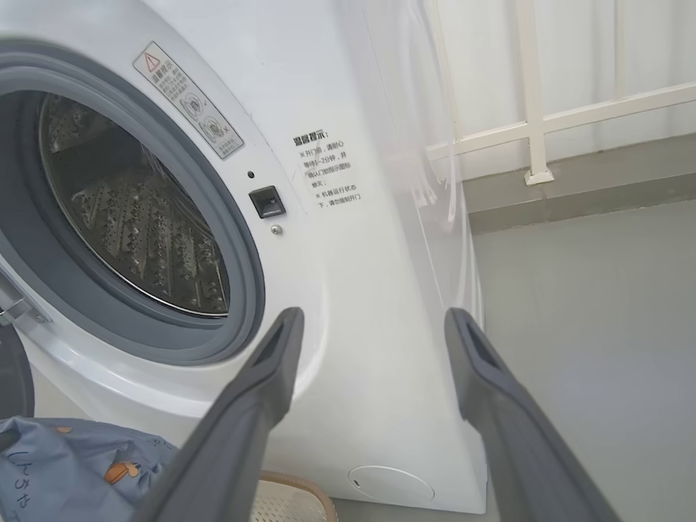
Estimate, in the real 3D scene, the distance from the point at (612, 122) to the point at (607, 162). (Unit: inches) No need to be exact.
Approx. 4 inches.
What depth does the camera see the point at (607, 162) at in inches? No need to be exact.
Approx. 34 inches.
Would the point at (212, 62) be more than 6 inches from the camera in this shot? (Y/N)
Y.
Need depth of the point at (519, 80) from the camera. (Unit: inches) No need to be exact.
Approx. 31 inches.
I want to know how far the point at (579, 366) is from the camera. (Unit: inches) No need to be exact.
Approx. 21 inches.
